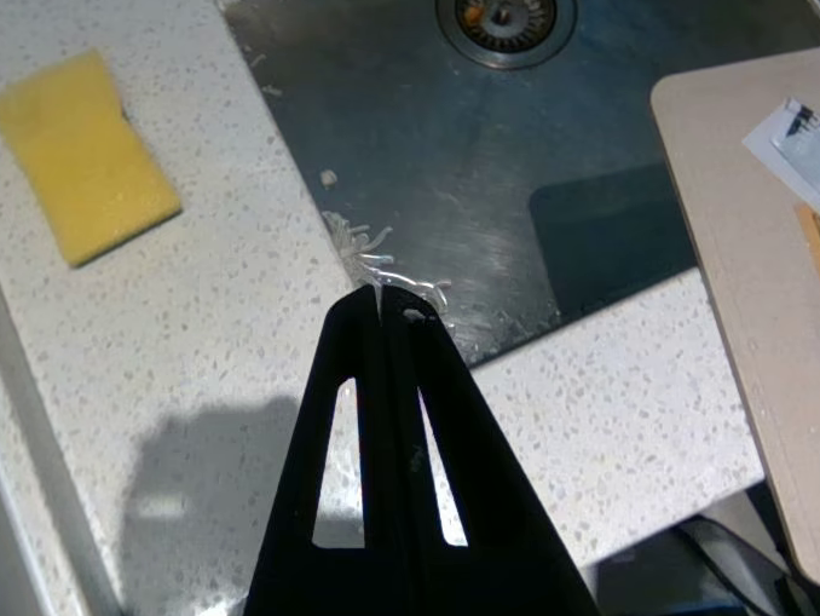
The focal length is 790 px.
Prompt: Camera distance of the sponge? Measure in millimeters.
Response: 358 mm

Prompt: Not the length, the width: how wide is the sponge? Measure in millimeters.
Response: 52 mm

